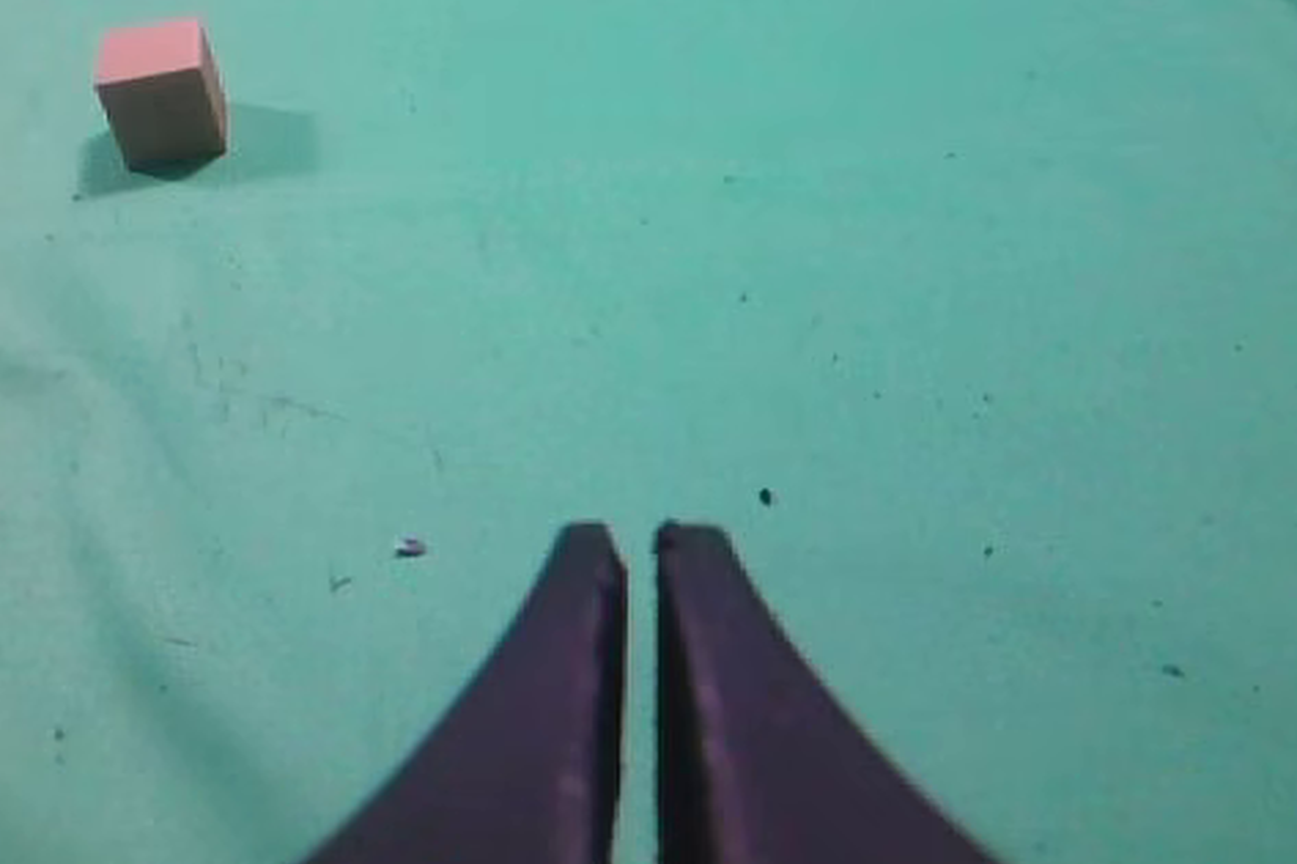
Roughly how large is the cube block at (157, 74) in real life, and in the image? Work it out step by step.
True span ≈ 4.1 cm
Endpoints: (151, 26), (170, 162)
Apparent span = √((170 − 151)² + (162 − 26)²) = 137 px
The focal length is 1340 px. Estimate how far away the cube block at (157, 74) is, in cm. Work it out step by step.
Depth = focal length × true span ÷ apparent span = 1340 × 4.1 ÷ 137 = 40.1 cm
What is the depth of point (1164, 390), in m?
0.304
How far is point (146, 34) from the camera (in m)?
0.407
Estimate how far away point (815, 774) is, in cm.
7.7
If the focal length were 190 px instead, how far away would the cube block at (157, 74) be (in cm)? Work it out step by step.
Depth = focal length × true span ÷ apparent span = 190 × 4.1 ÷ 137 = 5.7 cm
